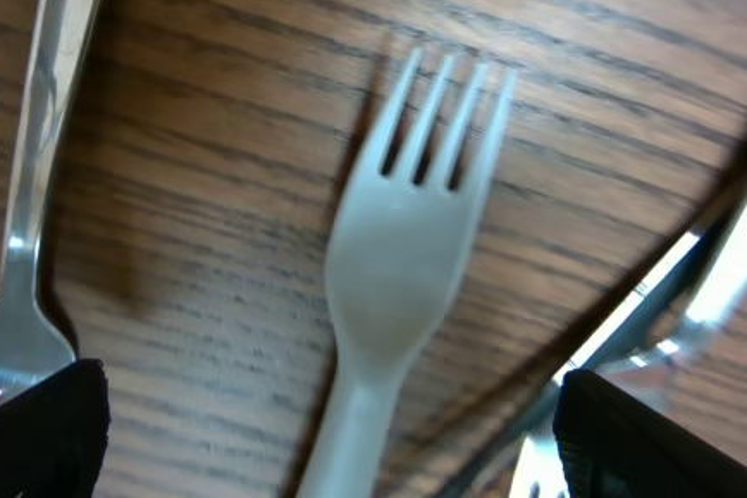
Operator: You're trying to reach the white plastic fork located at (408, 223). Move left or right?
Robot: Right.
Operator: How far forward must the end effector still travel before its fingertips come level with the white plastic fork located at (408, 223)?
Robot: ~20 mm.
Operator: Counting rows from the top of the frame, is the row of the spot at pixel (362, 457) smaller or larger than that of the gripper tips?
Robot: Larger.
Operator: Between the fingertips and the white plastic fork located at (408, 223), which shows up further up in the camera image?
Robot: The white plastic fork located at (408, 223).
